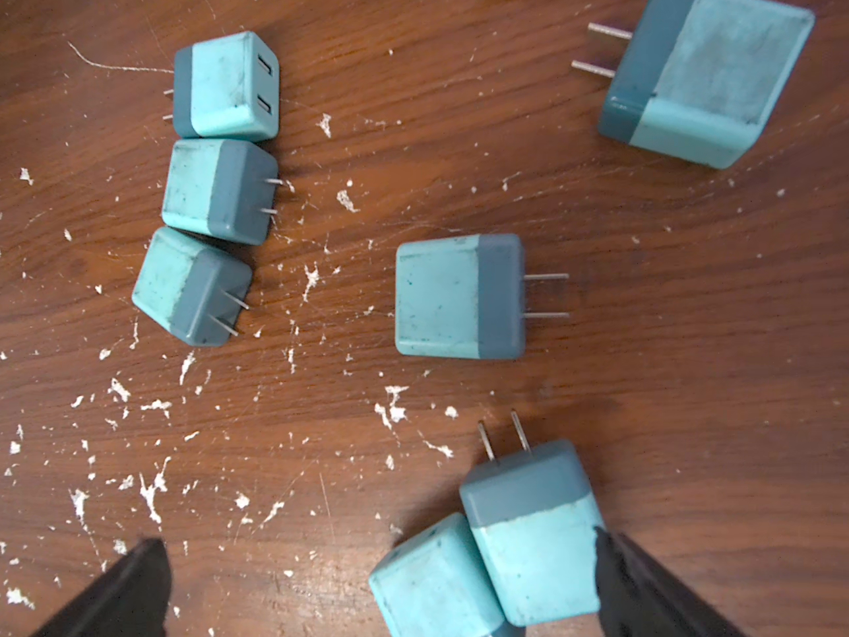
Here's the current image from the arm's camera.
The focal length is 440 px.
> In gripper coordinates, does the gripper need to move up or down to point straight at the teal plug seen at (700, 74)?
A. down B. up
B.
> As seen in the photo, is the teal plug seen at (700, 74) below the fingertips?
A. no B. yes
A.
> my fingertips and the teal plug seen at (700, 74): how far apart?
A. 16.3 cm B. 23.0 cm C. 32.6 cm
A.
